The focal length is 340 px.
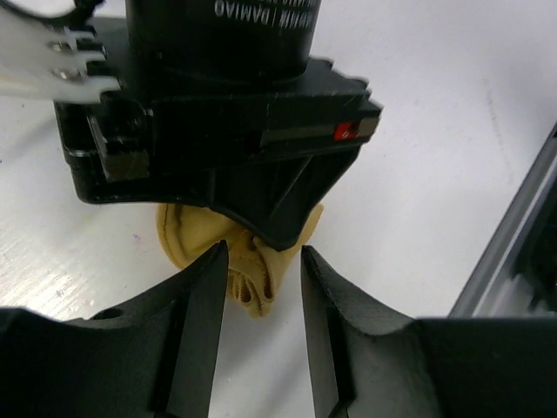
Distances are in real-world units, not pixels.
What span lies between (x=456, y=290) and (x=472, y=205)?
2.80 inches

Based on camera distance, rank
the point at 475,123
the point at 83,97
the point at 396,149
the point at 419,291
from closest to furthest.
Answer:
the point at 83,97
the point at 419,291
the point at 396,149
the point at 475,123

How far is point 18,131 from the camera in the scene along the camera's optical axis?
0.567ft

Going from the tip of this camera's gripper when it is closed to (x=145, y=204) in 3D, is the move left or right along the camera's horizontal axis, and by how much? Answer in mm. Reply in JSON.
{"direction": "left", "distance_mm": 66}

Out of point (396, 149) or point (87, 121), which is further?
point (396, 149)

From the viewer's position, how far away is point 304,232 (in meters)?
0.195

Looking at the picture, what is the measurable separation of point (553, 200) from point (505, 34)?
17.4 centimetres

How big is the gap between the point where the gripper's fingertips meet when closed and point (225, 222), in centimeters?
4.2

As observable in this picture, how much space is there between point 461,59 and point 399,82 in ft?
0.272

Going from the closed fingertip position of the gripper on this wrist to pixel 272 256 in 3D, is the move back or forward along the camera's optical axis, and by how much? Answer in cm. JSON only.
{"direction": "forward", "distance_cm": 2.6}

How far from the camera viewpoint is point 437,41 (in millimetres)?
299

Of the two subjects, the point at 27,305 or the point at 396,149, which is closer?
the point at 27,305

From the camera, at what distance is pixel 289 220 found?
16.2 centimetres

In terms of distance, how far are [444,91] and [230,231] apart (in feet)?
0.748

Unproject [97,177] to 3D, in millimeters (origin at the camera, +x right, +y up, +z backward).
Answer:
(-45, 9, -85)

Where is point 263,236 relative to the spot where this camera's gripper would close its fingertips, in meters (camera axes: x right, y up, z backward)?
(-0.001, 0.006, -0.009)

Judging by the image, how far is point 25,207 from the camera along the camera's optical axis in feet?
0.547

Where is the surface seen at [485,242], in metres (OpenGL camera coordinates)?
(0.165, -0.025, -0.268)

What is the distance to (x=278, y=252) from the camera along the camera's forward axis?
0.179 metres

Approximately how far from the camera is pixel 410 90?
0.275 metres

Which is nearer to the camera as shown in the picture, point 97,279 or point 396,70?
point 97,279

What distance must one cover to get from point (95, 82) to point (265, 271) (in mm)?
118

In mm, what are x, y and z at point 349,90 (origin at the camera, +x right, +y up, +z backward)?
(22, 37, -104)

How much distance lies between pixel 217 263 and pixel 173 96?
0.209 feet

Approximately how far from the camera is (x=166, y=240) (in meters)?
0.173

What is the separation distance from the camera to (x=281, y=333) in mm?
197

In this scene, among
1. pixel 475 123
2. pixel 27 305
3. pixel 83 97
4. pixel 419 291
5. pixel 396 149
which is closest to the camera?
pixel 83 97
